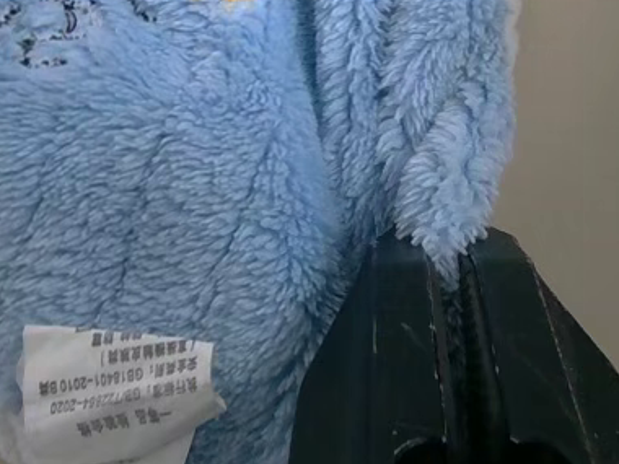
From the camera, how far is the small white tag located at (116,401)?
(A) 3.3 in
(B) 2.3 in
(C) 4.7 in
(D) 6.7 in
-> (A) 3.3 in
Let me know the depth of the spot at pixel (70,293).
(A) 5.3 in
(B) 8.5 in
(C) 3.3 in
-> (C) 3.3 in
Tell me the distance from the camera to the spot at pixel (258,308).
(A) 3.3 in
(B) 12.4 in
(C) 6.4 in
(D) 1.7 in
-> (A) 3.3 in
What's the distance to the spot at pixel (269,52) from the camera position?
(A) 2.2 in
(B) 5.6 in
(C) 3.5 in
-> (C) 3.5 in
